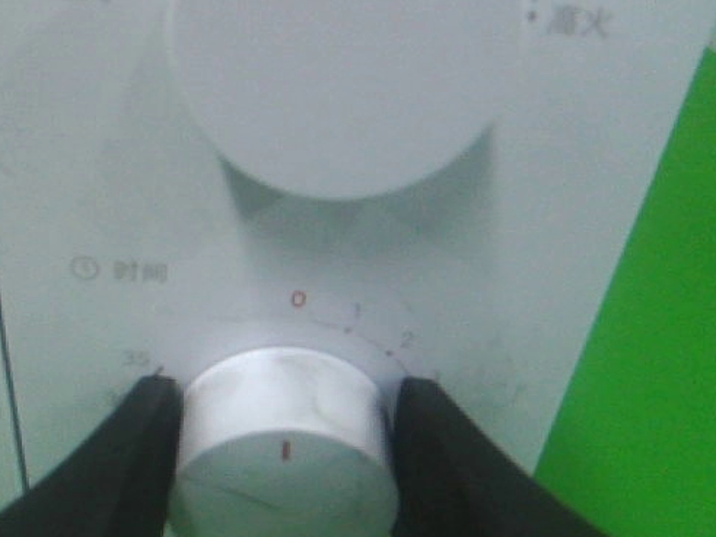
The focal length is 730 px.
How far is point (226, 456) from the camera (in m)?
0.108
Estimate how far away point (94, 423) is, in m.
0.127
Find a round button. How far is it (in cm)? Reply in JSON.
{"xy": [346, 48], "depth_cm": 7.7}
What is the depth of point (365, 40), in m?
0.077
